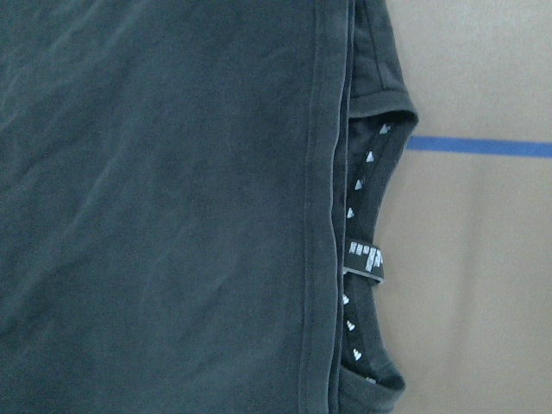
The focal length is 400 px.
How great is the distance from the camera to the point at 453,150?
0.843 feet

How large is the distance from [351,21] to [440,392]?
24.9cm

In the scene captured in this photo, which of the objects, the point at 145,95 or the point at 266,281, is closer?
the point at 266,281

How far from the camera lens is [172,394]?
28.8cm

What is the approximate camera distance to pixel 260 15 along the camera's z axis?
28.3 centimetres

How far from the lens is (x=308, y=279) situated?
0.883 ft

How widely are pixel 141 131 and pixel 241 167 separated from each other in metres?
0.087

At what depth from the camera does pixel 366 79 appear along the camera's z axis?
0.851ft

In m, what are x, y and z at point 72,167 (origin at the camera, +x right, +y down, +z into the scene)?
(-0.161, -0.030, 0.315)

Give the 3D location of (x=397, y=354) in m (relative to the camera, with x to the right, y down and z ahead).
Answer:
(0.079, 0.098, 0.263)

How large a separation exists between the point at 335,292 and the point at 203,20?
0.216 metres

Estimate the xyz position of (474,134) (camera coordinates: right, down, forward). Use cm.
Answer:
(12.6, -4.5, 25.4)

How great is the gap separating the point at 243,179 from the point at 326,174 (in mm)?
59

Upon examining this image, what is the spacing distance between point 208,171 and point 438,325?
18.8cm

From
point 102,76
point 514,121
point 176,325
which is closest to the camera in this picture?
point 514,121

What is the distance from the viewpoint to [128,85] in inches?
11.96

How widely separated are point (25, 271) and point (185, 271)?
14.3 centimetres

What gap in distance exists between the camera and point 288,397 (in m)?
0.273

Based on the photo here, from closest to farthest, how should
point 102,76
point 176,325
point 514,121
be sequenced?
point 514,121, point 176,325, point 102,76

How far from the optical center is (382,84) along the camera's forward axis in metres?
0.255

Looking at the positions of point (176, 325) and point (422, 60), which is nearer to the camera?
point (422, 60)

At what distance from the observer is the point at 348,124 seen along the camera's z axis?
267 millimetres

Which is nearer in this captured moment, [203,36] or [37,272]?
[203,36]
